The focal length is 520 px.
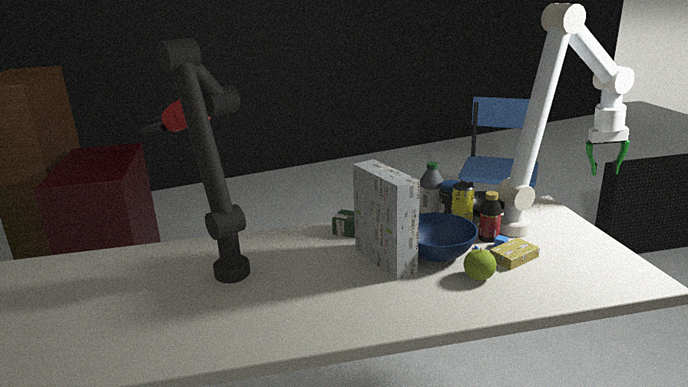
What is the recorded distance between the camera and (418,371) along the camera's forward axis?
7.304 ft

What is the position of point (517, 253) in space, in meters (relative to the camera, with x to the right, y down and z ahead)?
(0.403, 0.138, 1.195)

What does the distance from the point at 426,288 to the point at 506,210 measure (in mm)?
352

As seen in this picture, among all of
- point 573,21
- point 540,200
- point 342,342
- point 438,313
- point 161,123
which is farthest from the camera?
point 540,200

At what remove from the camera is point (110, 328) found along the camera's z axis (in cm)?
103.1

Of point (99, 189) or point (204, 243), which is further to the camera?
point (99, 189)

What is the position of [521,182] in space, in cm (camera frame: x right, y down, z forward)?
(44.2, -2.8, 128.3)

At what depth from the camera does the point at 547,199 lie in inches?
60.45

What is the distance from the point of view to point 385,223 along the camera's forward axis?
1.140 meters

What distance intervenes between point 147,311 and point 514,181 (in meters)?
0.905

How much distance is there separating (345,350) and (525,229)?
62.3 centimetres

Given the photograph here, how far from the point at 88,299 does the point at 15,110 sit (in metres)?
1.703

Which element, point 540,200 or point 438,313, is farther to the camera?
point 540,200

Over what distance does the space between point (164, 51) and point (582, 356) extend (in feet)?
6.965

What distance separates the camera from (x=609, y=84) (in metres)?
1.295

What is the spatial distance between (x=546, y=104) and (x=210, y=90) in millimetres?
780

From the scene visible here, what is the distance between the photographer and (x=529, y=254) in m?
1.201

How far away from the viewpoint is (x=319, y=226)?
4.669 ft

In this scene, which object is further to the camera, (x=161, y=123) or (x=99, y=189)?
(x=99, y=189)

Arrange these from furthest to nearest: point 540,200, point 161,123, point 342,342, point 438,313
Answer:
point 540,200
point 161,123
point 438,313
point 342,342

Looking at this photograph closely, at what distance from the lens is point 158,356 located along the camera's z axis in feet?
3.107

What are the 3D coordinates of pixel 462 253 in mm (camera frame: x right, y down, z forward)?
(272, 137, 1185)

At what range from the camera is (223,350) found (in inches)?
37.65
